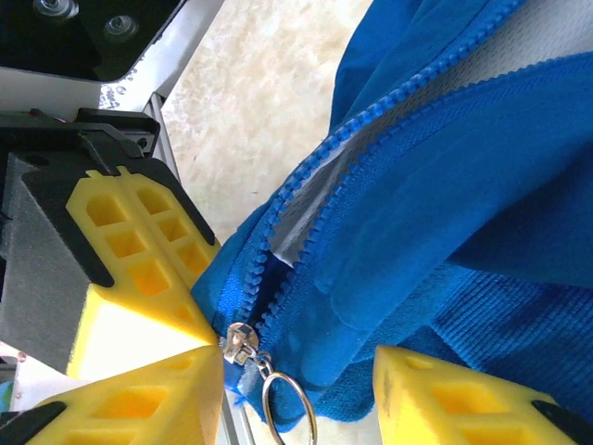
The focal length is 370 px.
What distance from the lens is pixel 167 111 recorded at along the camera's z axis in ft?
1.609

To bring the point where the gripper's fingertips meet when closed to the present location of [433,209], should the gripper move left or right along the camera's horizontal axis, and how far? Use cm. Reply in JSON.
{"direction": "right", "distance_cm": 3.1}

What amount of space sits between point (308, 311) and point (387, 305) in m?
0.024

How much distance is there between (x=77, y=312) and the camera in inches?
3.73

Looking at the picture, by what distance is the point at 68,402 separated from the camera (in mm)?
64

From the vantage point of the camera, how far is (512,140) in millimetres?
80

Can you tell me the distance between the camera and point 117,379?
0.072 m

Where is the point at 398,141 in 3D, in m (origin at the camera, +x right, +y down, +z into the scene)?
(0.027, -0.022, 0.095)

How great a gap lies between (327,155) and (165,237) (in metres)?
0.060

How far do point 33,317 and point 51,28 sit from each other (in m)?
0.080

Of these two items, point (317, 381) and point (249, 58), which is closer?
point (317, 381)

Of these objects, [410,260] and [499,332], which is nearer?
[410,260]

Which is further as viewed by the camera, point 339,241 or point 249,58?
point 249,58

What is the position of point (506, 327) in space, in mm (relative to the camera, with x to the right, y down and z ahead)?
(66, 32, 114)

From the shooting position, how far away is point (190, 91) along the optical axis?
0.448 m

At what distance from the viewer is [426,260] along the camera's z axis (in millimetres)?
84

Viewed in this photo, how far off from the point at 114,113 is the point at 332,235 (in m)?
0.110

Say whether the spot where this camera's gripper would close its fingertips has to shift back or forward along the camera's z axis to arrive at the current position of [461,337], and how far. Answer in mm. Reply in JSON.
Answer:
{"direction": "forward", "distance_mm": 29}

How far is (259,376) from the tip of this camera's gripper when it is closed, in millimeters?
21

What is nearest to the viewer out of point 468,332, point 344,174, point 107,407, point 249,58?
point 107,407

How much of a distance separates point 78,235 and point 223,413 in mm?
178

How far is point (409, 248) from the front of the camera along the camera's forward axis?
84 mm

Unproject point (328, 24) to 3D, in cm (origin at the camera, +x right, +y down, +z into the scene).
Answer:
(2.4, -15.2, 27.3)

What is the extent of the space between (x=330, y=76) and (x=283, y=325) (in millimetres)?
200

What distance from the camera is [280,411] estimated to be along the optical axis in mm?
112

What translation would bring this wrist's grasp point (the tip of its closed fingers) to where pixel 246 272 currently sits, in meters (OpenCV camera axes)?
(-0.014, -0.023, 0.008)

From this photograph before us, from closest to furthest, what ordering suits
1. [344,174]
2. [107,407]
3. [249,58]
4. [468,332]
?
1. [107,407]
2. [344,174]
3. [468,332]
4. [249,58]
